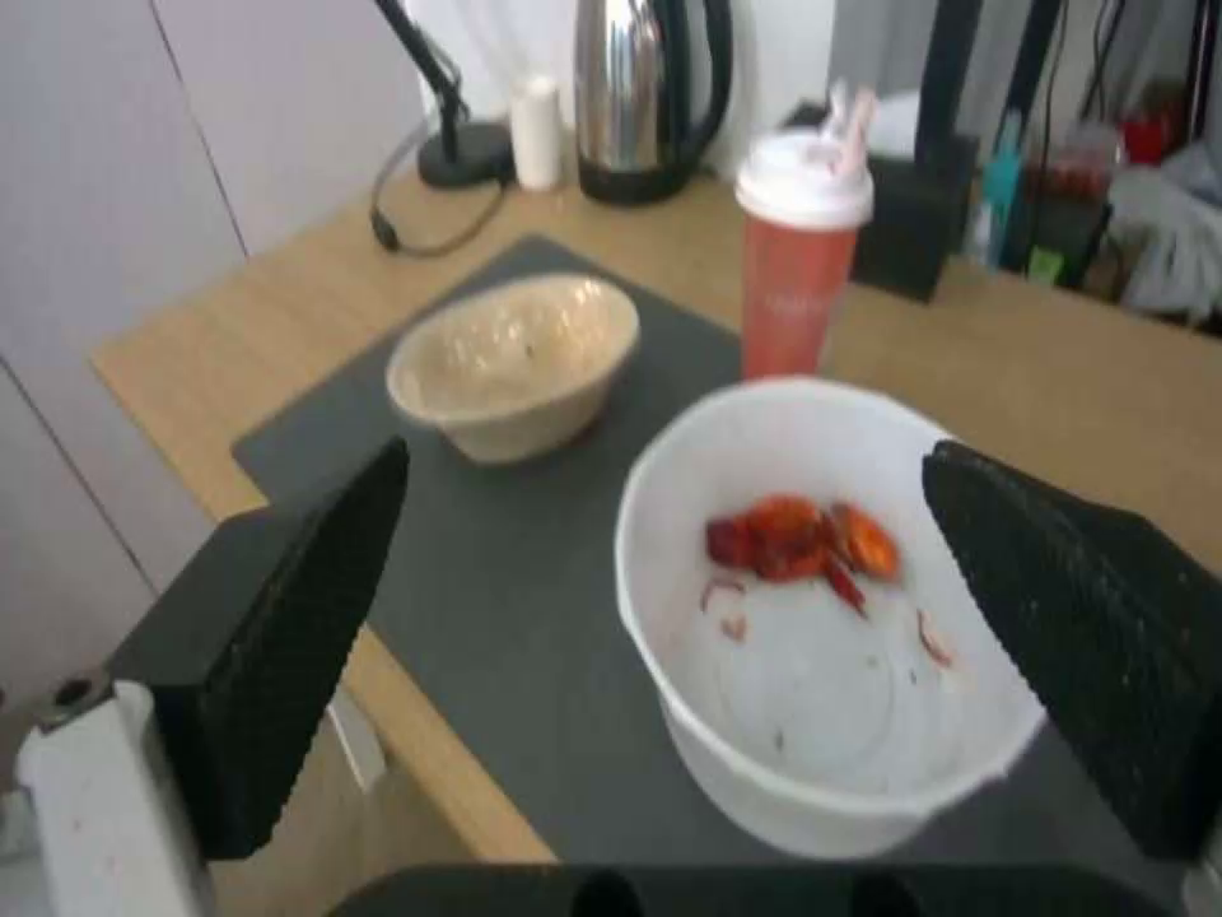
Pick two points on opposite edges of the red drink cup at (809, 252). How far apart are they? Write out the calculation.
Actual span ≈ 6.9 cm
Opposite edges: (744, 255), (852, 251)
Span in pixels = √((852 − 744)² + (255 − 251)²) = 108 px
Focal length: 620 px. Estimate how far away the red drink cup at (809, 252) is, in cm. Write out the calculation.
Depth = focal length × actual span ÷ span in pixels = 620 × 6.9 ÷ 108 = 39.6 cm
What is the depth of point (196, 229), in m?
1.108
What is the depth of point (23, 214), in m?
0.957
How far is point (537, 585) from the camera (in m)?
0.457
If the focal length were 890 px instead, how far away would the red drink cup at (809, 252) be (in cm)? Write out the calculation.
Depth = focal length × actual span ÷ span in pixels = 890 × 6.9 ÷ 108 = 56.9 cm
